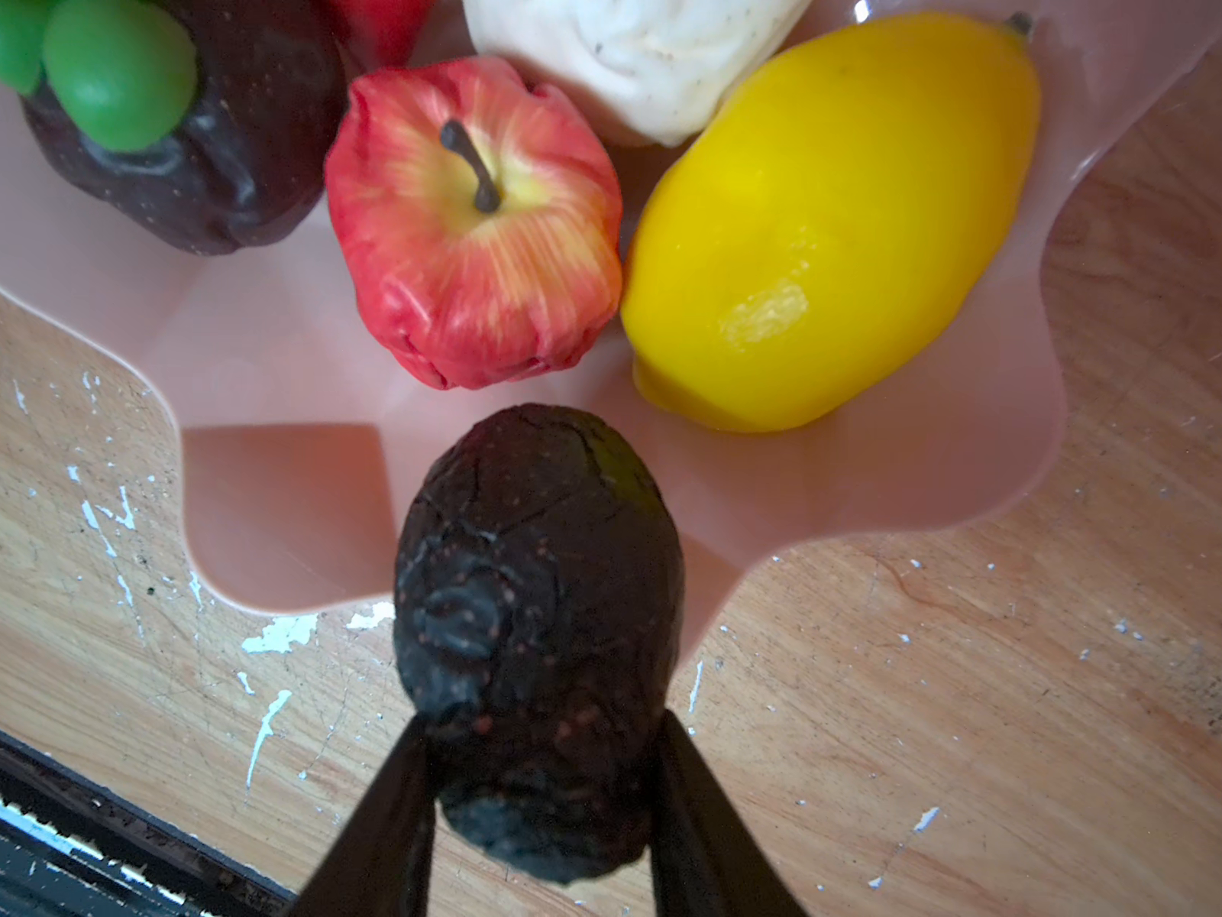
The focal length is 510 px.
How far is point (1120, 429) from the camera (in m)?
0.167
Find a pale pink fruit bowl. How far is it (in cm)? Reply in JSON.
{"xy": [270, 484], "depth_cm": 13.6}
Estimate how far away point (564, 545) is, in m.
0.082
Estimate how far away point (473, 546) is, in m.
0.083
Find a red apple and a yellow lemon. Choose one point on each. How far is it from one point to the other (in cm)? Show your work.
Red apple: pixel (473, 221), depth: about 10.1 cm
Yellow lemon: pixel (835, 231), depth: about 8.9 cm
Offset in the image plane: about 6.5 cm
Depth offset = 10.1 - 8.9 = 1.2 cm
Straight-line distance = sqrt(offset in the image plane^2 + depth offset^2) = sqrt(6.5^2 + 1.2^2) = 6.6 cm
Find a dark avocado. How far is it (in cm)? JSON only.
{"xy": [537, 626], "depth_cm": 7.8}
